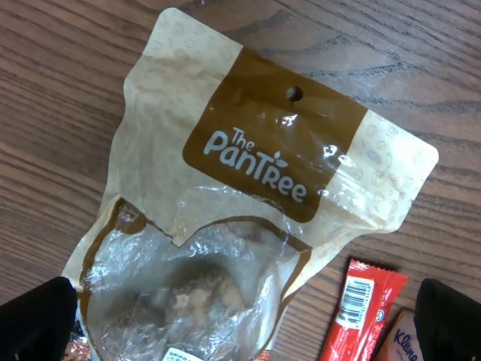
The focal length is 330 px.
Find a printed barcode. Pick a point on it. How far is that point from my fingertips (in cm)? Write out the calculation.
Where the fingertips would meet: at (238, 296), depth ≈ 9.5 cm
Printed barcode: at (359, 286), depth ≈ 18.8 cm
Forward = object depth − fingertip depth = 18.8 − 9.5 = 9.3 cm
Right of the fingertips ≈ 6.9 cm
Down from the fingertips ≈ 2.7 cm
Straight-line distance = √(forward² + right² + down²) = √(9.3² + 6.9² + 2.7²) = 11.9 cm
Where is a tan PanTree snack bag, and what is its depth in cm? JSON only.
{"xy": [264, 170], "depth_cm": 15.4}
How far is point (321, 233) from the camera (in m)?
0.157
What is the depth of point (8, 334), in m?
0.064
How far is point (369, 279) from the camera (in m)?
0.188
